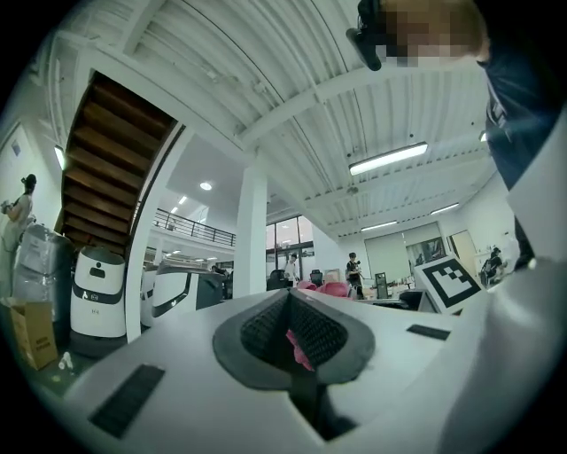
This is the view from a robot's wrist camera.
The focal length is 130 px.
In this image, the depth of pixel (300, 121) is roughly 1.42m.
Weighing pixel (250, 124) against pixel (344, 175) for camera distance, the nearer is pixel (250, 124).
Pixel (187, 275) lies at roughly 1.06m from the camera.
